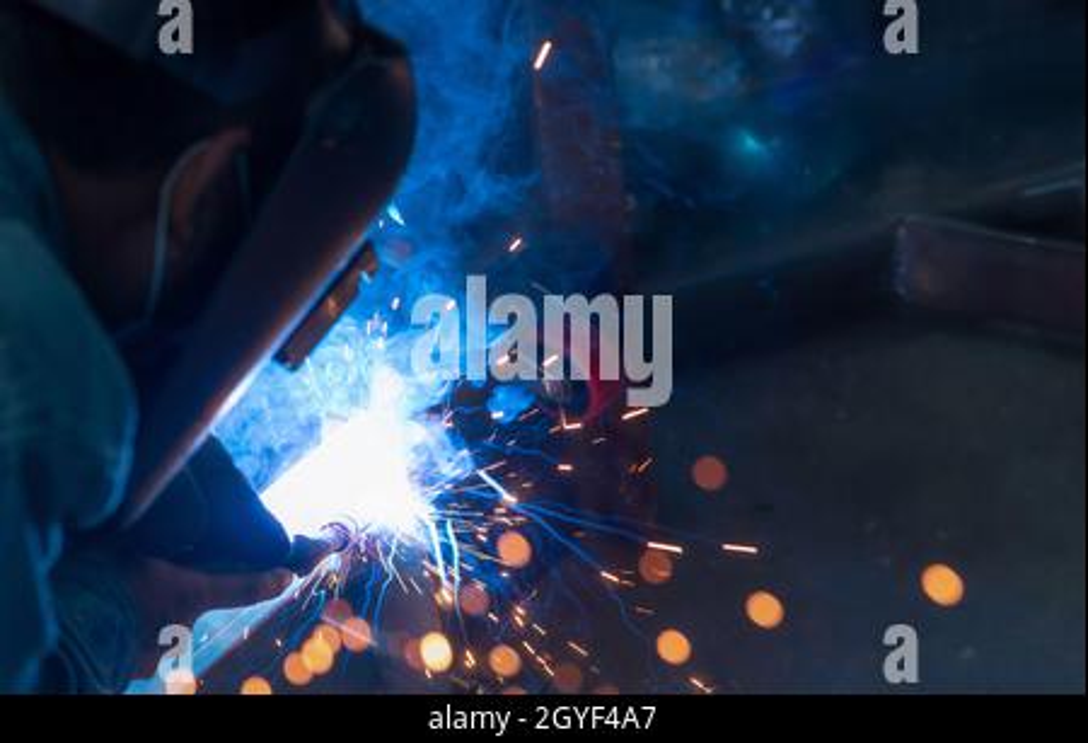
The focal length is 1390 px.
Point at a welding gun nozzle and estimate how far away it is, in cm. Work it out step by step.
Position in the image: (317, 548)
Edge pixels: (288, 567), (349, 531)
Size in the image = sqrt((349 - 288)^2 + (567 - 531)^2) = 71 px
Real size ≈ 4.5 cm
Distance from the camera = focal length * real size / size in the image = 1390 * 4.5 / 71 = 88.1 cm
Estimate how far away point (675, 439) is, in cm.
100.0
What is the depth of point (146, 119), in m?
0.717
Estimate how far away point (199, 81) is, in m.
0.710
